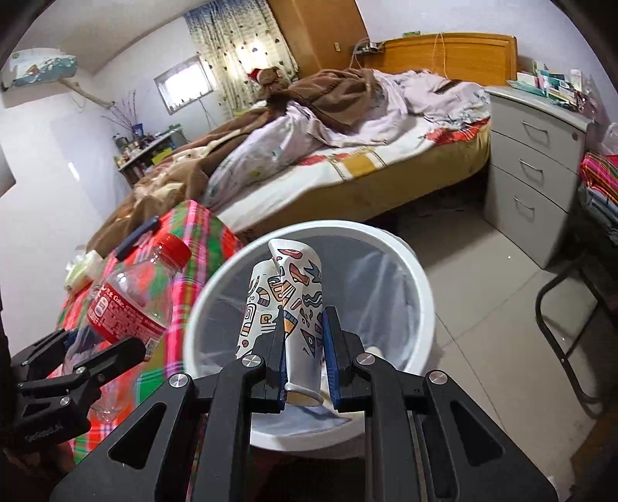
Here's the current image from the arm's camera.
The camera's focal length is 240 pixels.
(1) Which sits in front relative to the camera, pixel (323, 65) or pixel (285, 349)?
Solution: pixel (285, 349)
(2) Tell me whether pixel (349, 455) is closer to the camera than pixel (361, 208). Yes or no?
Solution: Yes.
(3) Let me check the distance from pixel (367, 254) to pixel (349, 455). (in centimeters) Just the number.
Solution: 21.2
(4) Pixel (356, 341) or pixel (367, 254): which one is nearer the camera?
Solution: pixel (356, 341)
